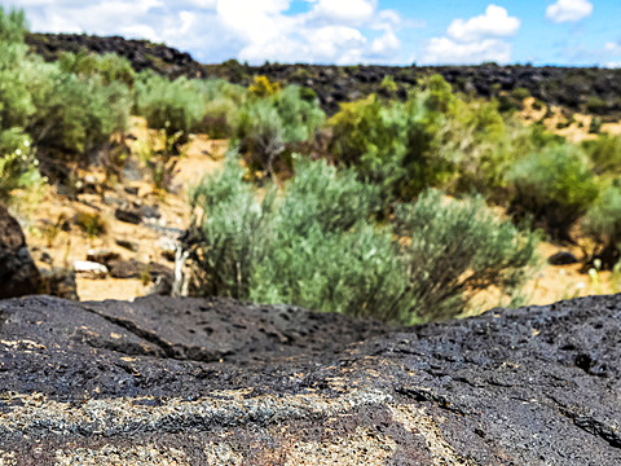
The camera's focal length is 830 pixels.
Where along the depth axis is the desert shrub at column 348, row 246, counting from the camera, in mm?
2787
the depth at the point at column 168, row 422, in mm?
1094
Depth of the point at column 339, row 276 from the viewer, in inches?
98
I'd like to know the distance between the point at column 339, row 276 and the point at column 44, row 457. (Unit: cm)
162
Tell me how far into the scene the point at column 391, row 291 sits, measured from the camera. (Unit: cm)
250
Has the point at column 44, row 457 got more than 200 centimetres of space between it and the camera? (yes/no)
no
